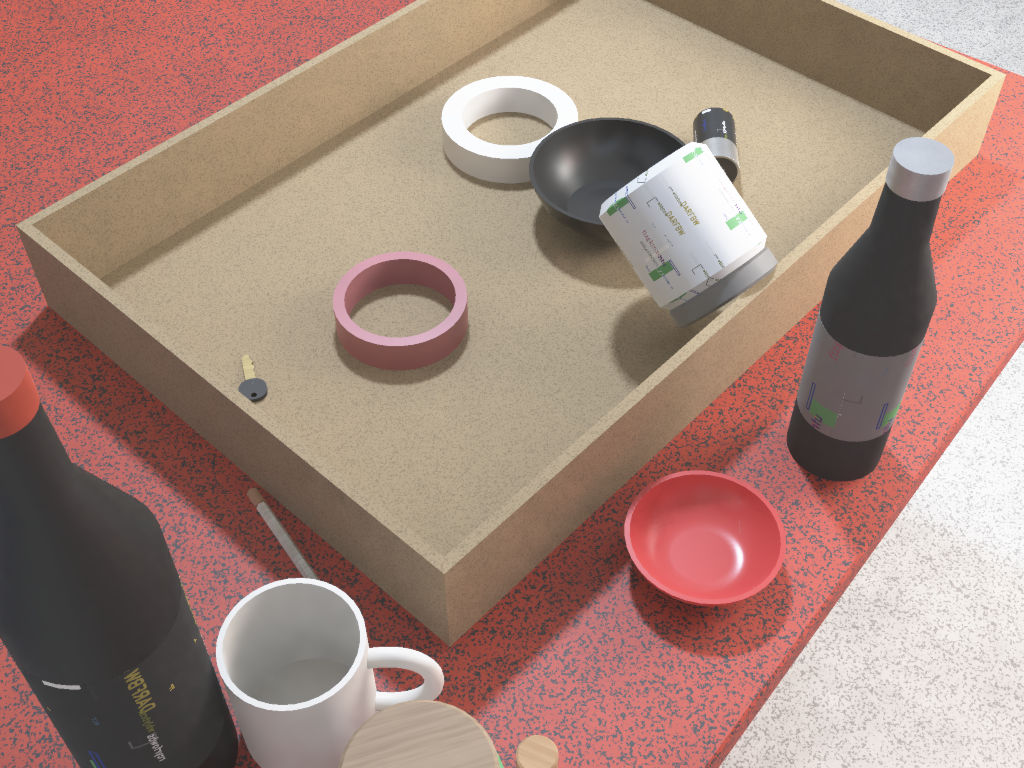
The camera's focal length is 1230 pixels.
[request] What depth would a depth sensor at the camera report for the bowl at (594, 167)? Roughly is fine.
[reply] Estimated at 95 centimetres.
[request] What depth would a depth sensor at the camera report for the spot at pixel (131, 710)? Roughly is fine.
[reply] Estimated at 54 centimetres.
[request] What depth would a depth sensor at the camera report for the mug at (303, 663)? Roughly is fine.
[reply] Estimated at 68 centimetres.
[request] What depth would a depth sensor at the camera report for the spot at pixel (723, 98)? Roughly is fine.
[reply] Estimated at 103 centimetres.
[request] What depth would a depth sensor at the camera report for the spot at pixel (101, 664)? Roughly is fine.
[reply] Estimated at 51 centimetres.
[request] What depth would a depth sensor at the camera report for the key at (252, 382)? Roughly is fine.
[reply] Estimated at 82 centimetres.
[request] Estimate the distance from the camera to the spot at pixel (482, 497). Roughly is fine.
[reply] Somewhere near 76 centimetres.
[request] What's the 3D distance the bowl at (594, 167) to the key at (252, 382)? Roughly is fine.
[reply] I get 32 centimetres.
